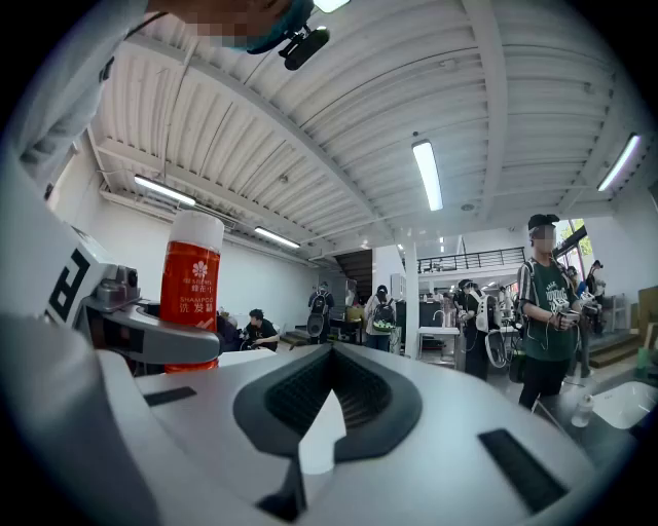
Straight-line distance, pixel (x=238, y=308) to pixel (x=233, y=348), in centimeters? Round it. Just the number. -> 165
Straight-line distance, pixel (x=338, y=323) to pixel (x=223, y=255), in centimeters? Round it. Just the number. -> 331
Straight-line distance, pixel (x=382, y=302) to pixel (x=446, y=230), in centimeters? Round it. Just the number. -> 206
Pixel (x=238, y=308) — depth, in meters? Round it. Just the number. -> 3.61
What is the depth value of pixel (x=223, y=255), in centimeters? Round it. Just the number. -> 347
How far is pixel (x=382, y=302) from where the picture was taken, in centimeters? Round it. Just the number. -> 235
